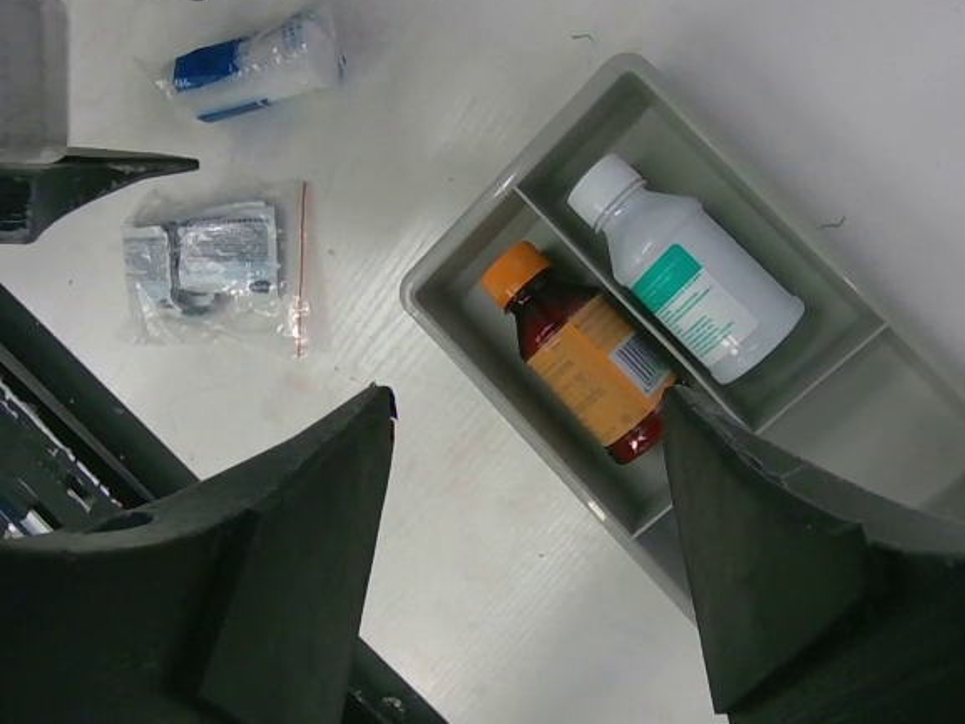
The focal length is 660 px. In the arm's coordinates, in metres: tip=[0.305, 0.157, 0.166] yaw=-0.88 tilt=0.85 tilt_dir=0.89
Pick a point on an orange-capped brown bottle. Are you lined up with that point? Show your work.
Orange-capped brown bottle: at (589, 355)
Spot straight below the gripper: (591, 351)
Gap right in the picture ≈ -0.001 m
Gap up in the picture ≈ -0.002 m
Picture right, in the arm's axes = (cos(yaw), sin(yaw)) = (cos(-0.88), sin(-0.88)) = (0.637, -0.771)
Picture up, in the arm's axes = (-sin(yaw), cos(yaw)) = (0.771, 0.637)
Move = gap right × picture right + gap up × picture up = -0.001 × (0.637, -0.771) + (-0.002) × (0.771, 0.637) = (-0.002, -0.001) m
Target = tip + move = (0.305, 0.157) + (-0.002, -0.001) = (0.303, 0.156) m
Length of the move = √((-0.002)² + (-0.001)²) = 0.002 m
Lined up (within 0.02 m)? 0.002 < 0.02, so yes
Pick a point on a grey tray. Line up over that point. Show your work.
Grey tray: at (853, 397)
Spot straight below the gripper: (591, 351)
Gap right in the picture ≈ 0.108 m
Gap up in the picture ≈ -0.022 m
Picture right, in the arm's axes = (cos(yaw), sin(yaw)) = (cos(-0.88), sin(-0.88)) = (0.637, -0.771)
Picture up, in the arm's axes = (-sin(yaw), cos(yaw)) = (0.771, 0.637)
Move = gap right × picture right + gap up × picture up = 0.108 × (0.637, -0.771) + (-0.022) × (0.771, 0.637) = (0.052, -0.097) m
Target = tip + move = (0.305, 0.157) + (0.052, -0.097) = (0.357, 0.060) m
Length of the move = √(0.052² + (-0.097)²) = 0.110 m
Already lined up (within 0.02 m)? 0.110 ≥ 0.02, so no
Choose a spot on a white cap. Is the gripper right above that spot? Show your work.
White cap: at (611, 176)
Spot straight below the gripper: (591, 351)
Gap right in the picture ≈ 0.007 m
Gap up in the picture ≈ 0.070 m
Picture right, in the arm's axes = (cos(yaw), sin(yaw)) = (cos(-0.88), sin(-0.88)) = (0.637, -0.771)
Picture up, in the arm's axes = (-sin(yaw), cos(yaw)) = (0.771, 0.637)
Move = gap right × picture right + gap up × picture up = 0.007 × (0.637, -0.771) + 0.070 × (0.771, 0.637) = (0.058, 0.039) m
Target = tip + move = (0.305, 0.157) + (0.058, 0.039) = (0.363, 0.196) m
Length of the move = √(0.058² + 0.039²) = 0.070 m
Lined up (within 0.02 m)? 0.070 ≥ 0.02, so no
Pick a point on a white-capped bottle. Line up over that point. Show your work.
White-capped bottle: at (730, 313)
Spot straight below the gripper: (591, 351)
Gap right in the picture ≈ 0.052 m
Gap up in the picture ≈ 0.016 m
Picture right, in the arm's axes = (cos(yaw), sin(yaw)) = (cos(-0.88), sin(-0.88)) = (0.637, -0.771)
Picture up, in the arm's axes = (-sin(yaw), cos(yaw)) = (0.771, 0.637)
Move = gap right × picture right + gap up × picture up = 0.052 × (0.637, -0.771) + 0.016 × (0.771, 0.637) = (0.045, -0.030) m
Target = tip + move = (0.305, 0.157) + (0.045, -0.030) = (0.350, 0.127) m
Length of the move = √(0.045² + (-0.030)²) = 0.054 m
Already lined up (within 0.02 m)? 0.054 ≥ 0.02, so no
